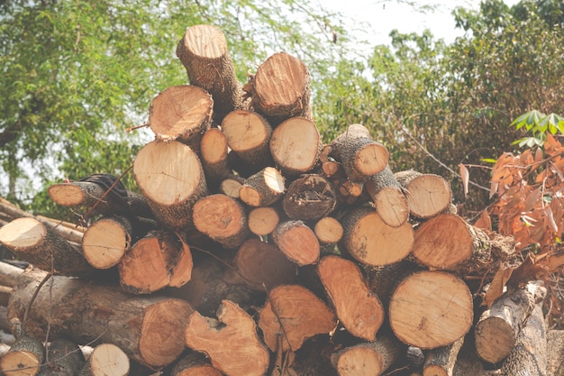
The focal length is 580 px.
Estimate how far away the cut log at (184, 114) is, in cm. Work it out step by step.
Edges: (196, 86), (196, 152)
Real size ≈ 28.0 cm
Size in pixels = 152 - 86 = 66 px
Distance from the camera = focal length · real size / size in pixels = 580 · 28.0 / 66 = 246.1 cm
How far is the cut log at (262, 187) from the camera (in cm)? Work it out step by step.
Edges: (242, 201), (284, 177)
Real size ≈ 19.7 cm
Size in pixels = √((284 - 242)² + (201 - 177)²) = 48 px
Distance from the camera = focal length · real size / size in pixels = 580 · 19.7 / 48 = 238.0 cm
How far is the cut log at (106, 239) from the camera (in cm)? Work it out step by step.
Edges: (105, 217), (105, 269)
Real size ≈ 22.7 cm
Size in pixels = 269 - 217 = 52 px
Distance from the camera = focal length · real size / size in pixels = 580 · 22.7 / 52 = 253.2 cm
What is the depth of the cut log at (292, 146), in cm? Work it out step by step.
Edges: (296, 116), (296, 175)
Real size ≈ 25.7 cm
Size in pixels = 175 - 116 = 59 px
Distance from the camera = focal length · real size / size in pixels = 580 · 25.7 / 59 = 252.6 cm
